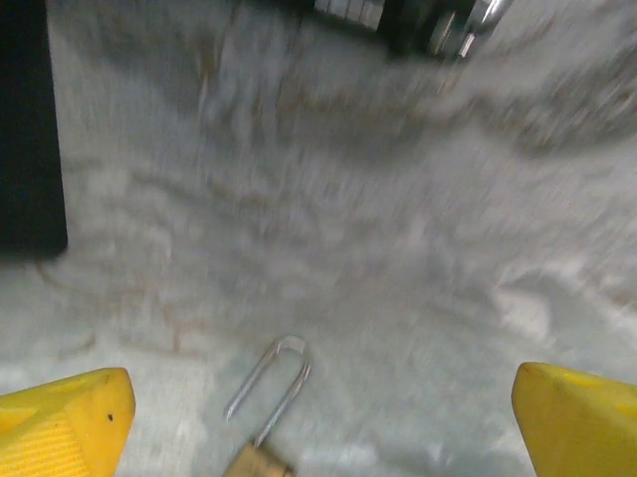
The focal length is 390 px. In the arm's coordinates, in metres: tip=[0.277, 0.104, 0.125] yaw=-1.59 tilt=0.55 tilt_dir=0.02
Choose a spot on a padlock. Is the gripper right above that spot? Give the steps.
Padlock: at (255, 461)
Where the gripper would land: (329, 324)
Gap right in the image ≈ -0.040 m
Gap up in the image ≈ -0.070 m
Image right, in the arm's axes = (cos(yaw), sin(yaw)) = (cos(-1.59), sin(-1.59)) = (-0.019, -1.000)
Image up, in the arm's axes = (-sin(yaw), cos(yaw)) = (1.000, -0.019)
Move = gap right * image right + gap up * image up = -0.040 * (-0.019, -1.000) + (-0.070) * (1.000, -0.019) = (-0.069, 0.041) m
Target = tip + move = (0.277, 0.104) + (-0.069, 0.041) = (0.208, 0.145) m
Length of the move = sqrt((-0.069)^2 + 0.041^2) = 0.080 m
Lined up (within 0.02 m)? 0.080 >= 0.02, so no
